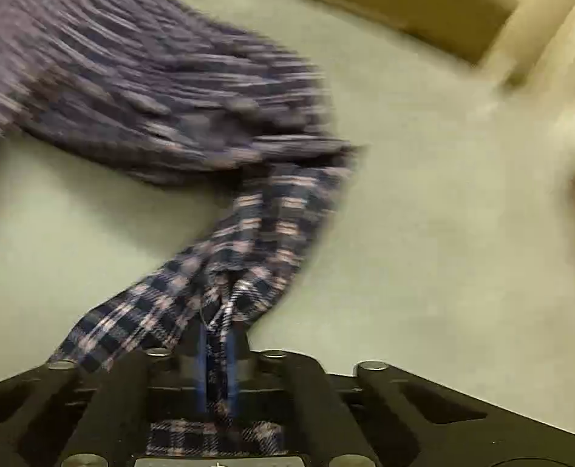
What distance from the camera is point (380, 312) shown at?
258 mm

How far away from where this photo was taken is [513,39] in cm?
145.0

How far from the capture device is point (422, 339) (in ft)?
0.871

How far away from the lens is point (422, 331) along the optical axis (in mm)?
270
